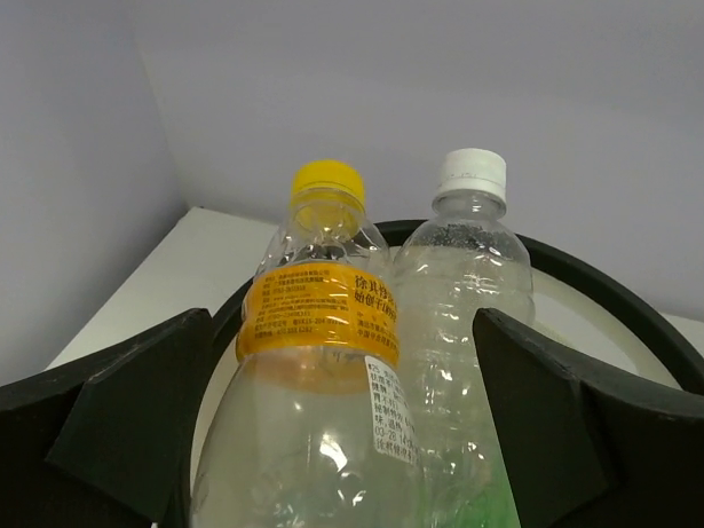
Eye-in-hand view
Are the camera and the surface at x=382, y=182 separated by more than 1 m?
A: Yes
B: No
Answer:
B
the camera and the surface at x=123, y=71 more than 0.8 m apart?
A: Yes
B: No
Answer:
B
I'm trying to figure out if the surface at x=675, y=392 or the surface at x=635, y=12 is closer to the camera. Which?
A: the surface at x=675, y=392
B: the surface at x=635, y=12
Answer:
A
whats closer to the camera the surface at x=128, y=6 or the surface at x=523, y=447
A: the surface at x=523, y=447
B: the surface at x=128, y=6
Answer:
A
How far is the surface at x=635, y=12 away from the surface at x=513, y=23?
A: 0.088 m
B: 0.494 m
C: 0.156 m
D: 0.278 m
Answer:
A
